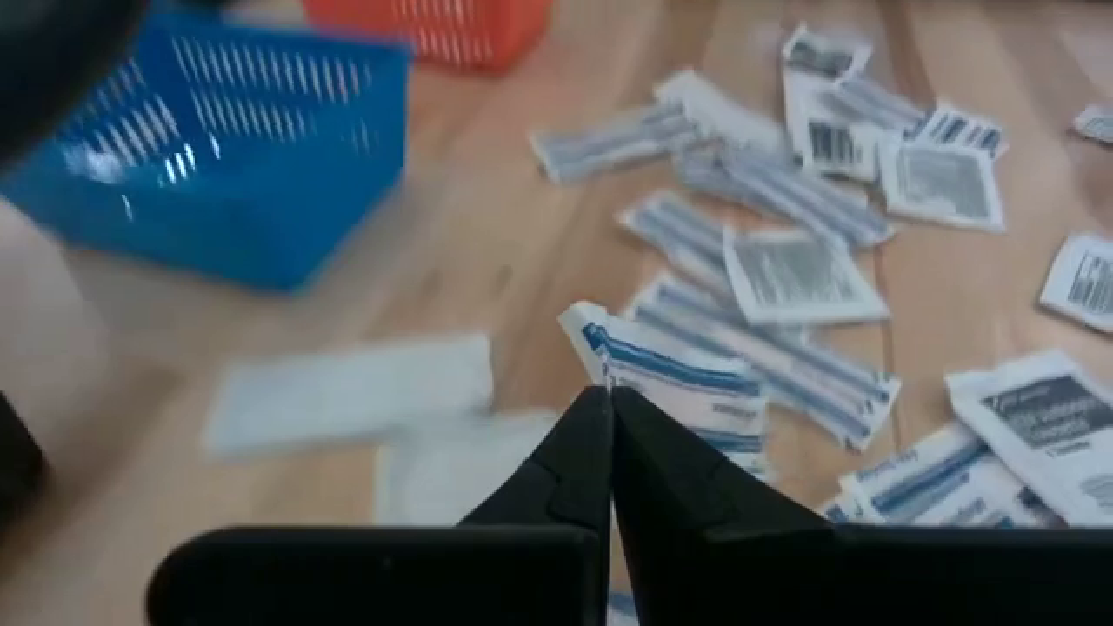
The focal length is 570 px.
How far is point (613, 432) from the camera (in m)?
0.086
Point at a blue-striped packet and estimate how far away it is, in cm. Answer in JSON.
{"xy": [670, 376], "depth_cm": 18.7}
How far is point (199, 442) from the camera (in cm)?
17.2
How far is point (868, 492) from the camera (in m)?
0.157
